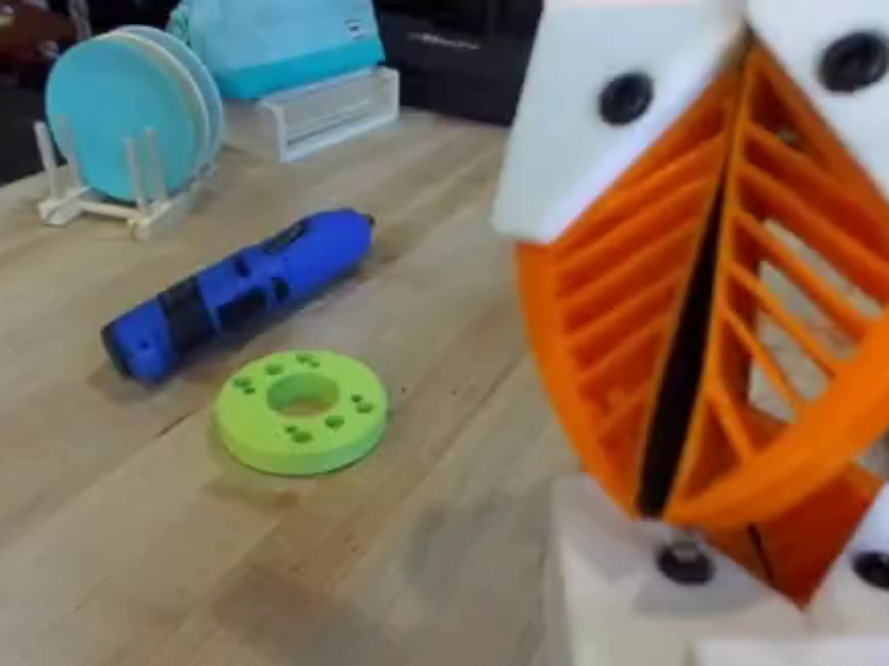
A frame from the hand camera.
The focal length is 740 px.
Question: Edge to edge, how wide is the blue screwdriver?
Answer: 4.5 centimeters.

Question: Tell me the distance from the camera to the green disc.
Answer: 41.3 centimeters.

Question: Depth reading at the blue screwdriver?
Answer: 44.9 centimeters.

